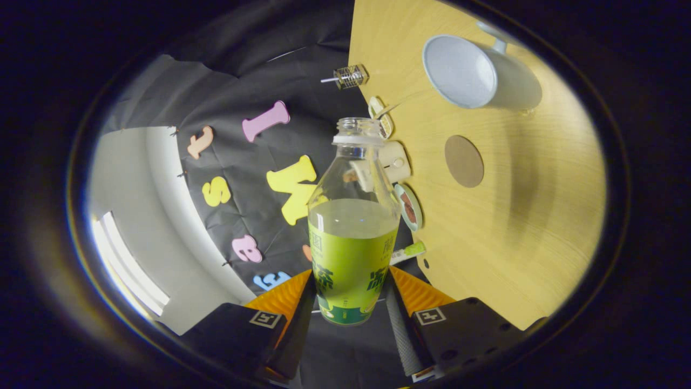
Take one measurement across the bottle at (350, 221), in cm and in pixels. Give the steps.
Actual span: about 5.2 cm
Endpoints: (308, 222), (398, 220)
Span in the image = sqrt((398 - 308)^2 + (222 - 220)^2) = 90 px
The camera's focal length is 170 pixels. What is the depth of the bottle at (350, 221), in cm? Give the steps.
Depth = focal length * actual span / span in the image = 170 * 5.2 / 90 = 9.8 cm
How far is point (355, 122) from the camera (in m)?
0.094
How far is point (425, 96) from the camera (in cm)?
29.6
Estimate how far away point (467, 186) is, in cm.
30.7
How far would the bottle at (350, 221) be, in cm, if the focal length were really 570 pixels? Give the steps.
Depth = focal length * actual span / span in the image = 570 * 5.2 / 90 = 32.9 cm
